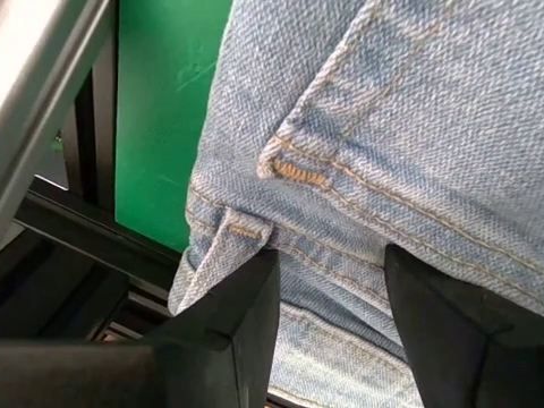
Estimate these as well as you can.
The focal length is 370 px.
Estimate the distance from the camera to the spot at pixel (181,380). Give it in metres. about 0.040 meters
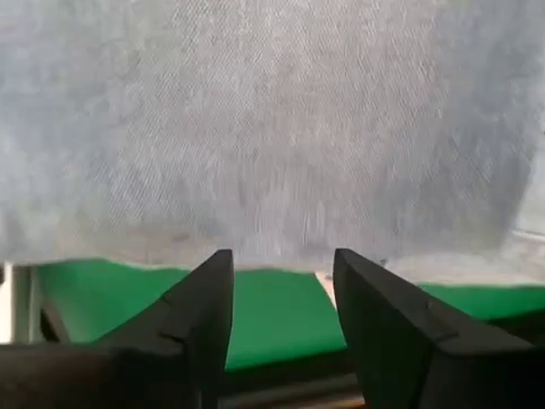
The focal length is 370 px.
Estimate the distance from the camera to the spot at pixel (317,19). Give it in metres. about 0.126 meters
